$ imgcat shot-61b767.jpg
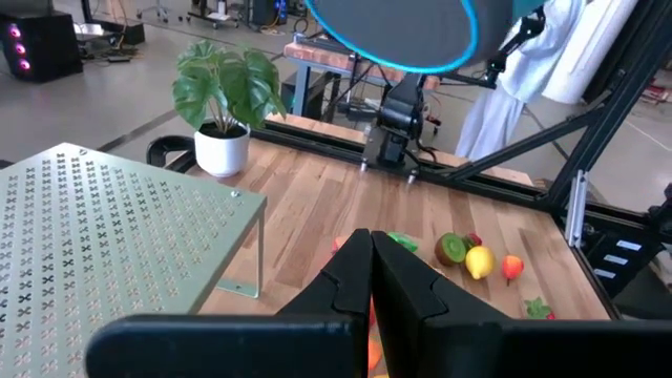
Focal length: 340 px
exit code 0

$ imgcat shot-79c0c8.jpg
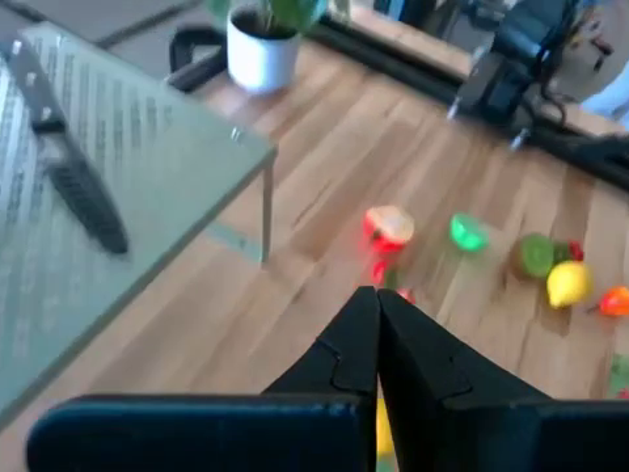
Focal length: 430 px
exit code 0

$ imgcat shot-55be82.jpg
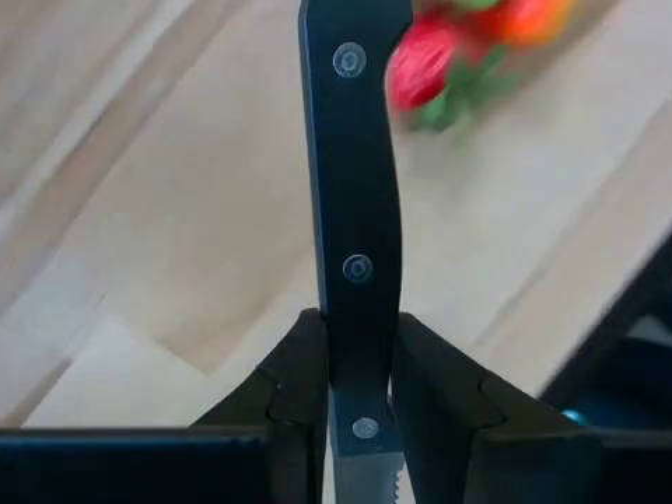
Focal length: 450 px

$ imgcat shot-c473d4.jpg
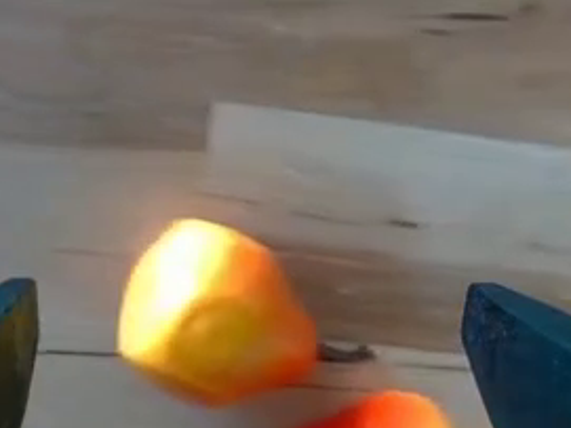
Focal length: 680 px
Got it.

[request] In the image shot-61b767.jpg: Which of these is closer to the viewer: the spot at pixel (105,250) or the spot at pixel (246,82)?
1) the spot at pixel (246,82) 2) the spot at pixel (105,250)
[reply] 2) the spot at pixel (105,250)
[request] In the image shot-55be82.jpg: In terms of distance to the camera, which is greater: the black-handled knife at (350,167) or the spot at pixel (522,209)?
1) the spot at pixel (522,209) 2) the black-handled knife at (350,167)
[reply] 1) the spot at pixel (522,209)
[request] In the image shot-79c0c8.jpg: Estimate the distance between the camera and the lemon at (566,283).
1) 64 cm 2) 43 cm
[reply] 2) 43 cm
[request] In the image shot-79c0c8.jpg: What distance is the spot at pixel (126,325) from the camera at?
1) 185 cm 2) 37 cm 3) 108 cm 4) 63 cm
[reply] 2) 37 cm
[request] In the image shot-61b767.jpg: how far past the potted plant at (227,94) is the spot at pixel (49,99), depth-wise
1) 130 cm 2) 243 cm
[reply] 2) 243 cm
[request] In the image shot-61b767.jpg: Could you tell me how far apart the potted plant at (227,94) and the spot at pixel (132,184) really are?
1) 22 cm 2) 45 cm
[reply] 1) 22 cm
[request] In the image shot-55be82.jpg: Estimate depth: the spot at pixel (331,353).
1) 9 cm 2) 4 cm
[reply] 1) 9 cm
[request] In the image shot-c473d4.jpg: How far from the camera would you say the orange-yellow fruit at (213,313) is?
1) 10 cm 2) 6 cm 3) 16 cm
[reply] 1) 10 cm
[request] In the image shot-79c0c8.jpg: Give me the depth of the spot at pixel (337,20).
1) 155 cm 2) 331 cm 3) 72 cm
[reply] 3) 72 cm
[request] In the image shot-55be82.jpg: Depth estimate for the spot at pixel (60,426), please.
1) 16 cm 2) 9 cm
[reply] 1) 16 cm
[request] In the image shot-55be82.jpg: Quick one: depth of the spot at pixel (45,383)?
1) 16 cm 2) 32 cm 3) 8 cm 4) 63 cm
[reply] 1) 16 cm
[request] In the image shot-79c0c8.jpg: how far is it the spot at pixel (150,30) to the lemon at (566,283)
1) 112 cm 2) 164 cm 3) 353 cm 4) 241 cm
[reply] 4) 241 cm
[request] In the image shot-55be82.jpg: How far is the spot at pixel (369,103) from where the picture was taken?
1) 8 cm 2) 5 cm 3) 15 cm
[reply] 1) 8 cm
